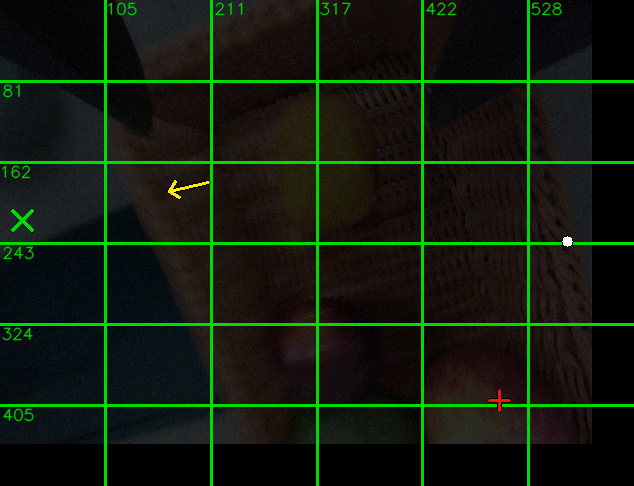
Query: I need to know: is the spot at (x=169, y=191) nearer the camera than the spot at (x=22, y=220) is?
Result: Yes
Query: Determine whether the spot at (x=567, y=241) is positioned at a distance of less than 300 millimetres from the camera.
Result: Yes
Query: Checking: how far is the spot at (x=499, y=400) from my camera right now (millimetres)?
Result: 212 millimetres
